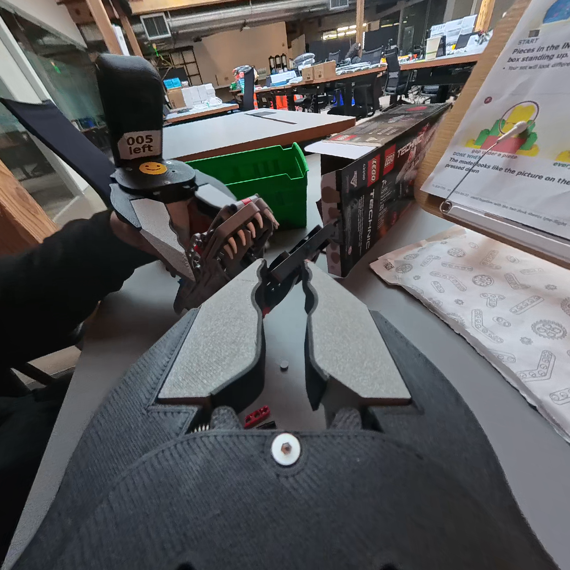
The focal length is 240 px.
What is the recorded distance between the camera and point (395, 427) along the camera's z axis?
57 millimetres

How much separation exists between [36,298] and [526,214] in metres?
0.55

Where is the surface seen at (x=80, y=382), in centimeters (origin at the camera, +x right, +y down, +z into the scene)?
(-22.3, 10.7, 26.1)

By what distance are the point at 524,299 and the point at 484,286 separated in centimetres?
3.3

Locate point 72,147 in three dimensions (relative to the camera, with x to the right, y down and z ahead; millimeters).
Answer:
(-937, -609, 1056)

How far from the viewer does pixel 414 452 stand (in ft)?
0.16

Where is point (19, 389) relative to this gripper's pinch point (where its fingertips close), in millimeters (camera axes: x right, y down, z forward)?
(-458, 195, 260)

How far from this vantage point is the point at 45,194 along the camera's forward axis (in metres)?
3.61

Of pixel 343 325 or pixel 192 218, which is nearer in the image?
pixel 343 325

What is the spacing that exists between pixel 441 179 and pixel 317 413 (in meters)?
0.31

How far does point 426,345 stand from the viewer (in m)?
0.23

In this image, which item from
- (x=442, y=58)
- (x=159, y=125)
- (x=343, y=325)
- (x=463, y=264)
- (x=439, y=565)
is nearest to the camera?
(x=439, y=565)

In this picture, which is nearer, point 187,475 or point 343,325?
point 187,475

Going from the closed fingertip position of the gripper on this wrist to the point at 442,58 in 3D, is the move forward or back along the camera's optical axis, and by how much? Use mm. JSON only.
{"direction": "forward", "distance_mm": 1366}

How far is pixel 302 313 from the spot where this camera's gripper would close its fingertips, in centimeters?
14.8

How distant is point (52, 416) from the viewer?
10.39 inches

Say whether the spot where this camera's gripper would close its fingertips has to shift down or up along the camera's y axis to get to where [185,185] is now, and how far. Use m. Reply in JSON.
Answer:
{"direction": "up", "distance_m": 0.087}

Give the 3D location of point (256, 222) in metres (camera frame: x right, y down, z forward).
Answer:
(-0.020, -0.043, 0.167)

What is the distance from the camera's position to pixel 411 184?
1.315ft

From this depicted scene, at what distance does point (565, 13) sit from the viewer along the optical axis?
21.5 centimetres

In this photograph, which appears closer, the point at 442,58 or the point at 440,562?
the point at 440,562

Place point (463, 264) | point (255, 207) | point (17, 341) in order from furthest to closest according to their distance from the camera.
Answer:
point (17, 341) → point (463, 264) → point (255, 207)

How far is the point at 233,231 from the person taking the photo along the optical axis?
16.0 cm

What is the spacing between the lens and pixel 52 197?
3.64m

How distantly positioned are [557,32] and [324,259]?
0.31 m

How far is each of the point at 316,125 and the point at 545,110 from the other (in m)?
0.69

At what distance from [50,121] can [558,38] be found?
5.146 feet
